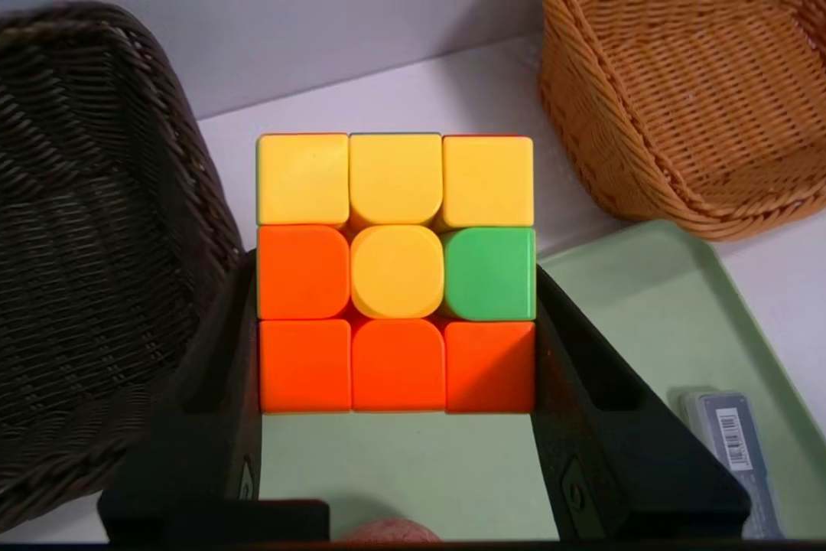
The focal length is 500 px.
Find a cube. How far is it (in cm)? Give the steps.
Position in the image: (304, 159)
Edges: (258, 179), (348, 179)
Size in the image = 348 - 258 = 90 px
Real size: about 1.9 cm
Distance = focal length * real size / size in the image = 500 * 1.9 / 90 = 10.6 cm
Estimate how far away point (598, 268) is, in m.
0.32
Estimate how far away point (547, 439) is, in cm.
9.9
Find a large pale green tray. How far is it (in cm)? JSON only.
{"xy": [436, 467], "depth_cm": 27.9}
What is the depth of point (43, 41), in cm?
22.1
